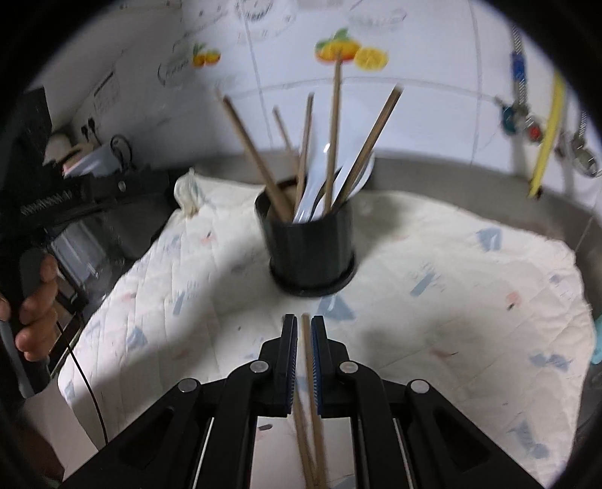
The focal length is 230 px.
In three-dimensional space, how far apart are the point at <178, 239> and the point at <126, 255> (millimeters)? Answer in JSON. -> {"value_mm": 139}
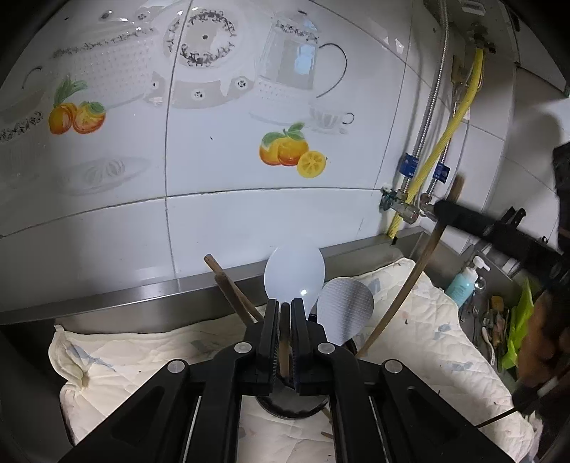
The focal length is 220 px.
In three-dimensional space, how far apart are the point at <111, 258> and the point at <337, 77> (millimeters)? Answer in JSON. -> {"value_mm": 339}
